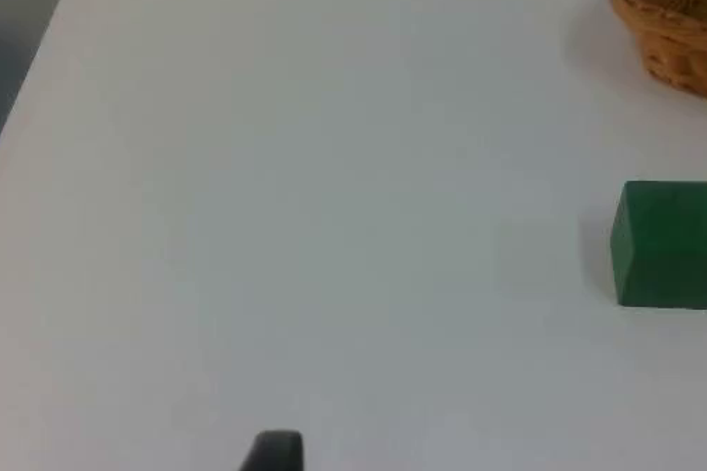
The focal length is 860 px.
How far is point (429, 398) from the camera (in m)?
0.45
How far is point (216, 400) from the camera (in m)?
0.46
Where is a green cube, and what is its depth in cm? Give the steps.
Location: (672, 233)
Endpoints: (671, 307), (674, 182)
Size in pixels = √((674 - 671)² + (307 - 182)²) = 125 px
True size ≈ 6.7 cm
Distance from the camera = focal length × true size / size in pixels = 860 × 6.7 / 125 = 46.1 cm
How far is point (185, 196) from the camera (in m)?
0.56
